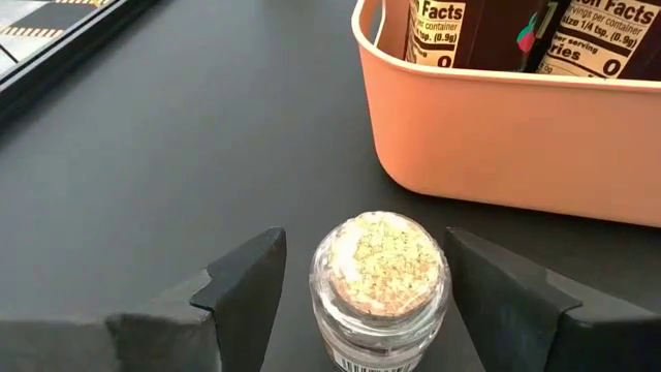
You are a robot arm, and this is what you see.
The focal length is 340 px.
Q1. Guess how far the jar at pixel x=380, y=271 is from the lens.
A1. 8.5 cm

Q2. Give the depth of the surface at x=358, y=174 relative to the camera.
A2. 18.4 cm

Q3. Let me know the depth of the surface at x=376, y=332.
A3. 8.1 cm

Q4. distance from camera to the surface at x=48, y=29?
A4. 228.7 cm

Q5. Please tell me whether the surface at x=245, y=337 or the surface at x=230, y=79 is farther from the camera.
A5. the surface at x=230, y=79

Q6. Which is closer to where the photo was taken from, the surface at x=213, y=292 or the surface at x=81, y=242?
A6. the surface at x=213, y=292

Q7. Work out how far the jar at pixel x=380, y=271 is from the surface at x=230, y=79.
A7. 21.6 cm

